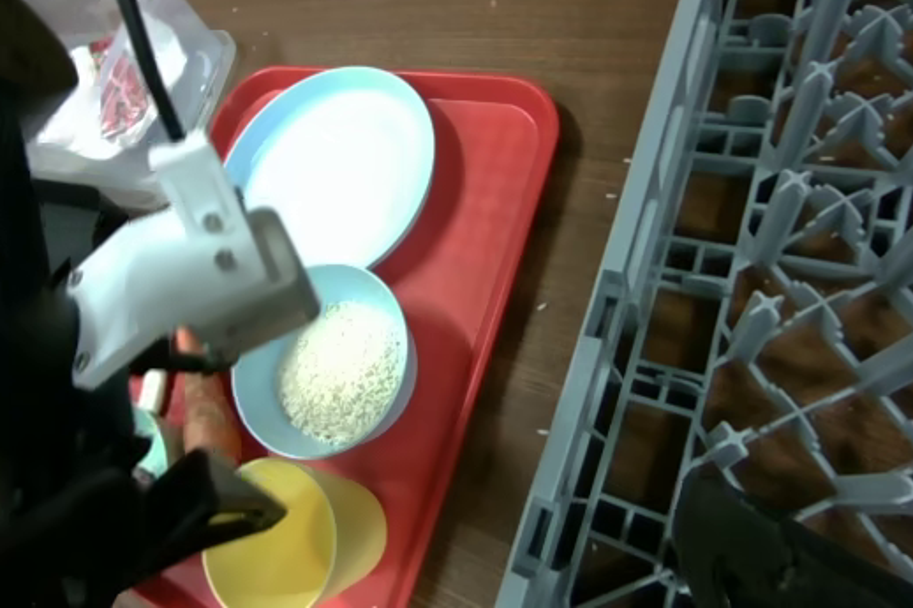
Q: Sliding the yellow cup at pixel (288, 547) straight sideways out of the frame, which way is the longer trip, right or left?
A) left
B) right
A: B) right
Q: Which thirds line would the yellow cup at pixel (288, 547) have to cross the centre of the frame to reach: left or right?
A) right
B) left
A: A) right
